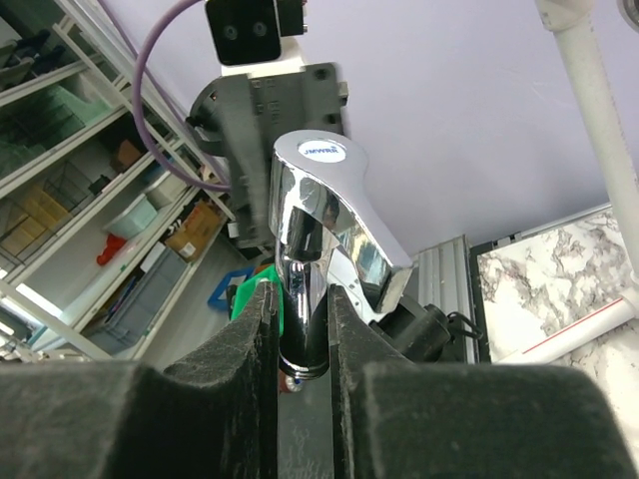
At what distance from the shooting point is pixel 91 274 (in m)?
2.194

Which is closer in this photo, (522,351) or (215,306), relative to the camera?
(522,351)

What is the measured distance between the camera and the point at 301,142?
122 mm

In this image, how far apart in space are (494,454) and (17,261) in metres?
2.164

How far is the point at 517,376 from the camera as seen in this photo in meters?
0.033

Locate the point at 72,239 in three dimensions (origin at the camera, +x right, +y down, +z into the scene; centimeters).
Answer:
(-140.4, -1.3, 217.4)

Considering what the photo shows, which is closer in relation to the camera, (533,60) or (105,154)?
(533,60)

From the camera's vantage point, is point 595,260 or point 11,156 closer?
point 595,260

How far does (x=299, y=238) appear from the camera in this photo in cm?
12.1

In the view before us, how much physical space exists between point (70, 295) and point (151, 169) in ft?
3.004

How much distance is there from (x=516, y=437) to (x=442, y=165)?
66.4 cm

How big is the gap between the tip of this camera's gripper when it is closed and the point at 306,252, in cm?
2.9

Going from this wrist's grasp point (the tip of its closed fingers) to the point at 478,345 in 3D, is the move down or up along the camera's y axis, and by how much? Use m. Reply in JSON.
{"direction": "down", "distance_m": 0.127}

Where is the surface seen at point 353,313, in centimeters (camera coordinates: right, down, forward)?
(0.9, 2.0, 10.8)

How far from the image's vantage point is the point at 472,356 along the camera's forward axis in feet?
1.778

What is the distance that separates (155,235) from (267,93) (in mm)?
2213

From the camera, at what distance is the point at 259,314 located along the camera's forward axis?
4.23 inches

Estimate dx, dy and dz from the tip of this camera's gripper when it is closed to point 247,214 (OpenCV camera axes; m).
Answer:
(-0.036, -0.035, 0.071)

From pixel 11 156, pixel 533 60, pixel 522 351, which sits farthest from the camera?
pixel 11 156

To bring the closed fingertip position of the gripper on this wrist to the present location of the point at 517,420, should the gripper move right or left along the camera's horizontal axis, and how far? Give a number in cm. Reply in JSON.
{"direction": "right", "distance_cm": 2.1}

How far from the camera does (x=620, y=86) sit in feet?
1.712

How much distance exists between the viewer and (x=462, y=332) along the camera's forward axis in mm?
564

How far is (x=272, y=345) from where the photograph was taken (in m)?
0.087

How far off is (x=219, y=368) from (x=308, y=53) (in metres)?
0.600

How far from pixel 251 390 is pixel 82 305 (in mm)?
2249

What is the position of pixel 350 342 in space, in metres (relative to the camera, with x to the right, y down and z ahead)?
(0.006, 0.022, 0.088)

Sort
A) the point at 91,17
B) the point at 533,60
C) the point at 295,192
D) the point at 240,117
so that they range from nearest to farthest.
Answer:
the point at 295,192 → the point at 240,117 → the point at 533,60 → the point at 91,17
